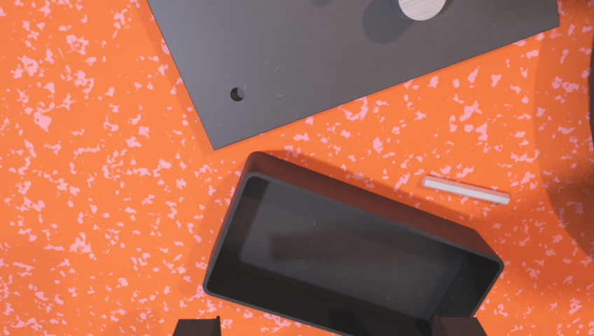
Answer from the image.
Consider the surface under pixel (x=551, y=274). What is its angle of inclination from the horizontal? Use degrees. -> 0 degrees
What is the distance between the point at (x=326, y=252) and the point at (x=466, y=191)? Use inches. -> 2.8 in
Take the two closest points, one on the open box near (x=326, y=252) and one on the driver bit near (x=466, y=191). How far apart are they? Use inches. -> 0.5 in
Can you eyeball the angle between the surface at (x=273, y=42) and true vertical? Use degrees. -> 90 degrees
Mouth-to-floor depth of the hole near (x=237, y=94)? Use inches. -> 0.2 in
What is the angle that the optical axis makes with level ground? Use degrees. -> 70 degrees
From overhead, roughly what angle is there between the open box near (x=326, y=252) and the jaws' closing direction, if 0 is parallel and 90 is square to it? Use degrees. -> 22 degrees
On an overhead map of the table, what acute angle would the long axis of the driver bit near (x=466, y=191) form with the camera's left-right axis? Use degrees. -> 14 degrees
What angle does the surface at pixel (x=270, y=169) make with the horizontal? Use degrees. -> 90 degrees
